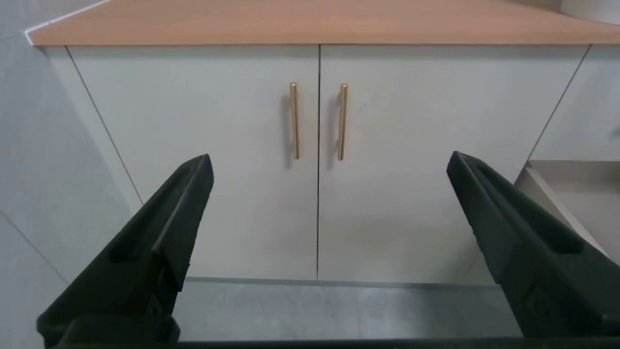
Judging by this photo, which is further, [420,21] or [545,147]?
[545,147]

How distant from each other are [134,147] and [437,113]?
1.732ft

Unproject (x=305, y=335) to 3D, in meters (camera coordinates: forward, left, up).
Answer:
(0.854, 0.010, -0.425)

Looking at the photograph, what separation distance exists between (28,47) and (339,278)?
30.39 inches

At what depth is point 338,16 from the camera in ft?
1.61

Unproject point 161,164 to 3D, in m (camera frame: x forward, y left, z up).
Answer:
(0.591, 0.279, 0.028)

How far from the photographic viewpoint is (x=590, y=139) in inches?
20.71

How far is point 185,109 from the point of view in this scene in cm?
51.1

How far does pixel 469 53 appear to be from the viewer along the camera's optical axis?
0.43m

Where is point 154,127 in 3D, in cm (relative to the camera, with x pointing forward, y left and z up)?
(53.8, 26.5, 8.9)

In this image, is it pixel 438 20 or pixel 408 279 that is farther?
pixel 408 279

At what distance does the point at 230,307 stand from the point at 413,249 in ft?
1.80

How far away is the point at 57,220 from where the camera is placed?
0.50 m

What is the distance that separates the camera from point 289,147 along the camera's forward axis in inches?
21.91

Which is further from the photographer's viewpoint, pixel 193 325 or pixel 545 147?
pixel 193 325

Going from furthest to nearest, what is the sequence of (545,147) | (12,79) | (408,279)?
(408,279) → (545,147) → (12,79)

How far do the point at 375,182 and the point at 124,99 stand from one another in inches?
18.02

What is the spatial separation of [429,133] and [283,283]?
65.4 cm

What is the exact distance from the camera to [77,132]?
1.719 ft

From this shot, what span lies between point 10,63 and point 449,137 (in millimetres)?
649

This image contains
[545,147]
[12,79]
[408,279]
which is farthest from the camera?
[408,279]

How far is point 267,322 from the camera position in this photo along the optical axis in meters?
0.89

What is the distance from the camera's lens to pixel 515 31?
421 mm
